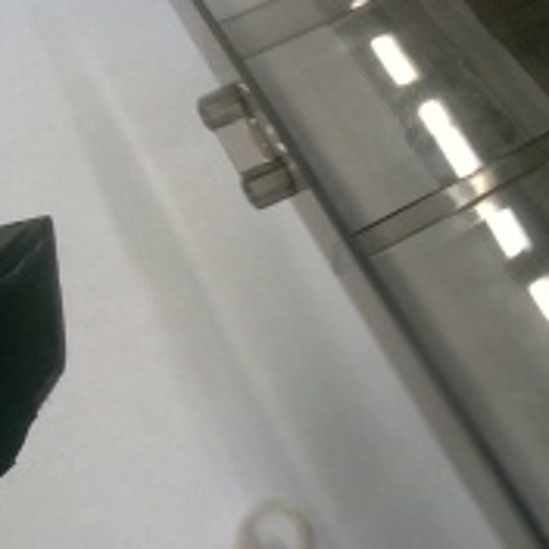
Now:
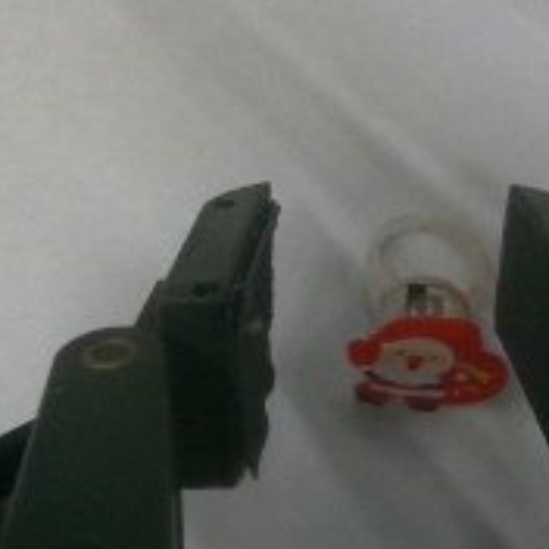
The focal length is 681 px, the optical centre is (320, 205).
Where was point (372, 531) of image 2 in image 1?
out of view
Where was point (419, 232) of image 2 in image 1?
[282, 513]
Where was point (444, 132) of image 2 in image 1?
[321, 447]
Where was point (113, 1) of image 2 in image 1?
[151, 300]
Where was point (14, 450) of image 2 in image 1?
on the gripper
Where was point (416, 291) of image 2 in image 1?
out of view
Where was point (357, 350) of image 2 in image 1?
out of view
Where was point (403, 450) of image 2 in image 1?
out of view
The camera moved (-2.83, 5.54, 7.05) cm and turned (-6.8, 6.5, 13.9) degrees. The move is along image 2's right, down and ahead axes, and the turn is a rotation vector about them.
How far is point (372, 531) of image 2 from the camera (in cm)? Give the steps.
Match in image 1: out of view, so can't triangulate
Estimated depth ≈ 10.7 cm
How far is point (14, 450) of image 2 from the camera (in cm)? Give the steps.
Match in image 1: it moves with the camera, so can't triangulate
Estimated depth ≈ 6.3 cm
